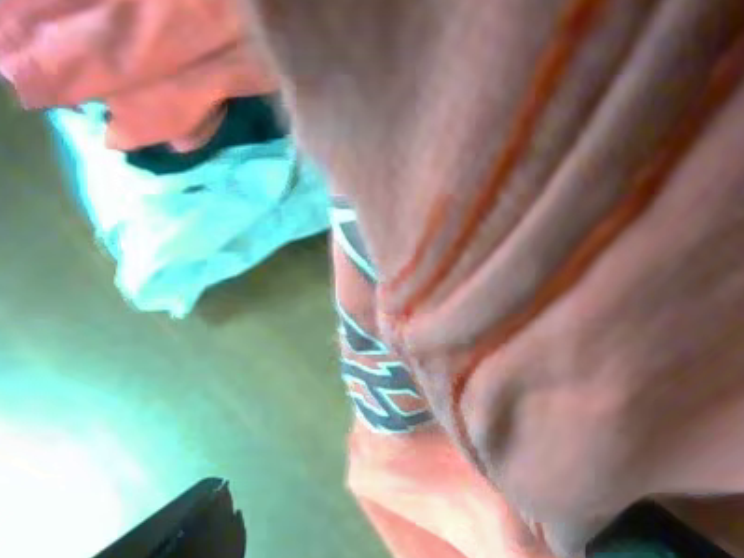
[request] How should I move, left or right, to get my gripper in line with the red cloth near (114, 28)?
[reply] left
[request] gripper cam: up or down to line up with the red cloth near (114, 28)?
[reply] up
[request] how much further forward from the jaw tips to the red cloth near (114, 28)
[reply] approx. 29.5cm
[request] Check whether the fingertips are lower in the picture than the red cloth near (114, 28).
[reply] yes
